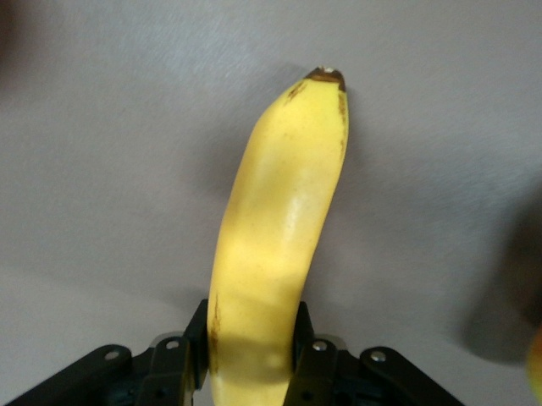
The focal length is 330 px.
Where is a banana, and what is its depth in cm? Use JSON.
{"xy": [289, 172], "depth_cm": 11.2}
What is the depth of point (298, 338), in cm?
12.7
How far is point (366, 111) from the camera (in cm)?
13.8
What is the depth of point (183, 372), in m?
0.10
